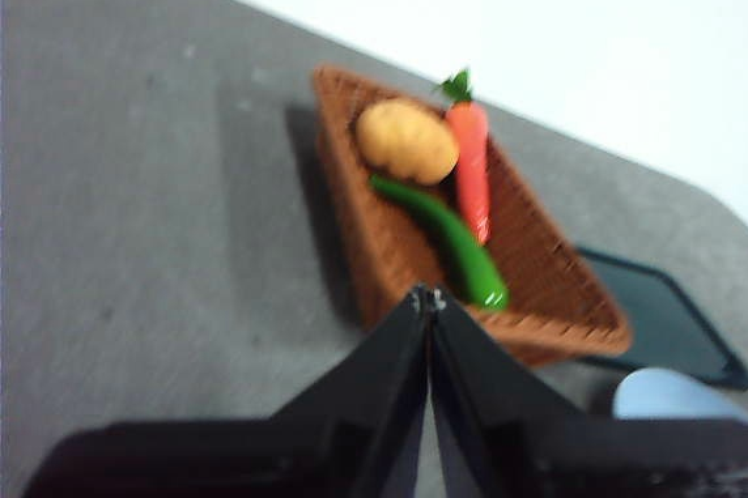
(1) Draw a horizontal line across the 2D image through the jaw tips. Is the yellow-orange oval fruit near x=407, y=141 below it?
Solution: No.
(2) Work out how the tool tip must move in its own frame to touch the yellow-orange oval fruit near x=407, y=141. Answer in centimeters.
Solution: Left 1.7 cm, then down 6.7 cm, then forward 35.8 cm.
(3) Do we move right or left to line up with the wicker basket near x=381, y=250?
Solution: Left.
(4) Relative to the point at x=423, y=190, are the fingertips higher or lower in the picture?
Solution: Lower.
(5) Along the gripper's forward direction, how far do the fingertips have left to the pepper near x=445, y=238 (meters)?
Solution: About 0.284 m.
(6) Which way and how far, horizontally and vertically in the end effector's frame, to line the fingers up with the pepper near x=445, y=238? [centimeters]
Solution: Right 1.3 cm, then down 12.0 cm.
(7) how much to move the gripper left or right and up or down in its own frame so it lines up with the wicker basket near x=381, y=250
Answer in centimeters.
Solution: Left 2.6 cm, then down 7.5 cm.
